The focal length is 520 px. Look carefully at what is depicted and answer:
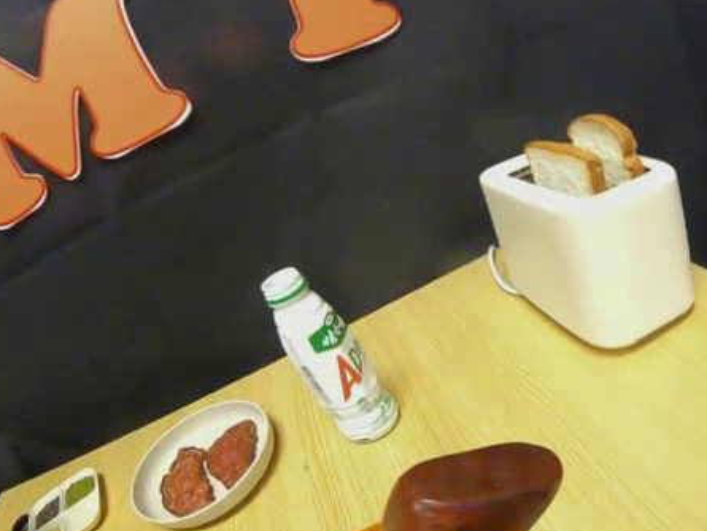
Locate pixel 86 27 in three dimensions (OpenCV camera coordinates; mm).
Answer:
(-394, -386, 582)

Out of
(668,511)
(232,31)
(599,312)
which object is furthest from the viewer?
(232,31)

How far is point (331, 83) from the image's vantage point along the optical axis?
66.4 cm

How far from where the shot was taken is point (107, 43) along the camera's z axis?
0.60 meters

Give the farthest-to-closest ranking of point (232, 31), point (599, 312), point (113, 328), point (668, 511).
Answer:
point (113, 328) → point (232, 31) → point (599, 312) → point (668, 511)

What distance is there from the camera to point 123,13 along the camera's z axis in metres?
0.58

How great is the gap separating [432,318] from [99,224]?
506mm

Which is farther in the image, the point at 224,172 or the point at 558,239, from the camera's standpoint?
the point at 224,172

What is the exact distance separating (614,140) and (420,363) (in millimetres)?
336

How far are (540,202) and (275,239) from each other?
423 millimetres

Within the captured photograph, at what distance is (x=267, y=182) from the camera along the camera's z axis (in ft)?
2.30

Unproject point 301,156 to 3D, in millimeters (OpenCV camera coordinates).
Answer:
(-75, -172, 695)

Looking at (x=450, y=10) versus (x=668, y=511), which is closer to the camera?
(x=668, y=511)

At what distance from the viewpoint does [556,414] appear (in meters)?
0.38

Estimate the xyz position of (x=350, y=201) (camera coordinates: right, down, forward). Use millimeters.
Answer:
(-6, -104, 724)

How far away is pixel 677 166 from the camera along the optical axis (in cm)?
75.6

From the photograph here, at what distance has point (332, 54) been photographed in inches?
25.64

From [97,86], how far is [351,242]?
46.2 centimetres

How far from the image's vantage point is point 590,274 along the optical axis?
15.00 inches

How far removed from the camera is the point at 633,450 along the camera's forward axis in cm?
30.7

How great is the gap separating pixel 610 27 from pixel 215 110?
0.63m

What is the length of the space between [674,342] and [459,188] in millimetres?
426
